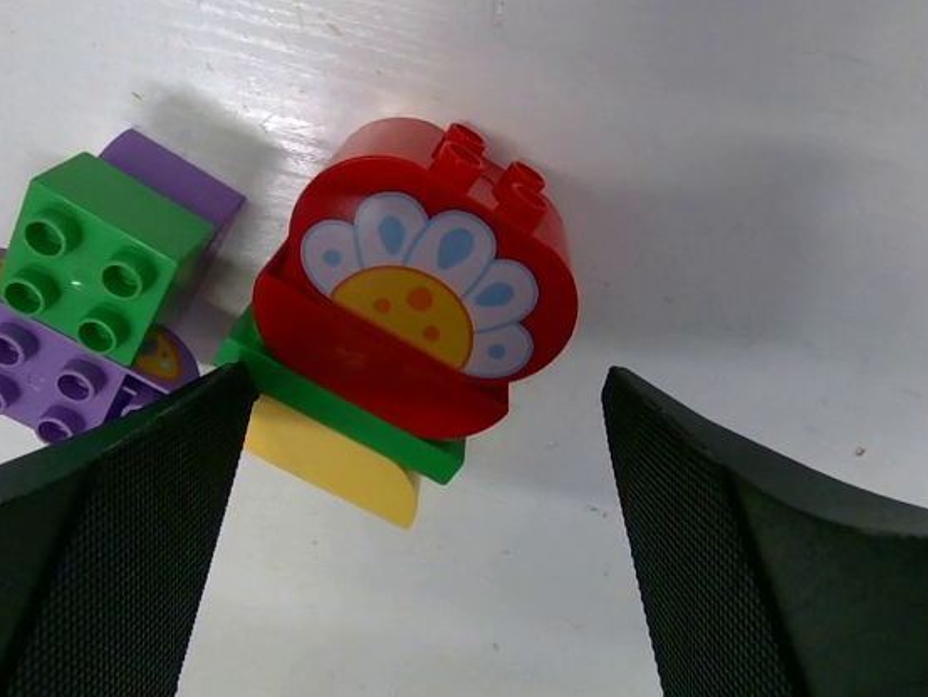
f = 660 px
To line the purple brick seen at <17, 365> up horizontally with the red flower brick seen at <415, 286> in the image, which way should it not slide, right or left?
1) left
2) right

1

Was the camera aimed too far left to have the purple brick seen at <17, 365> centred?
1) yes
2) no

2

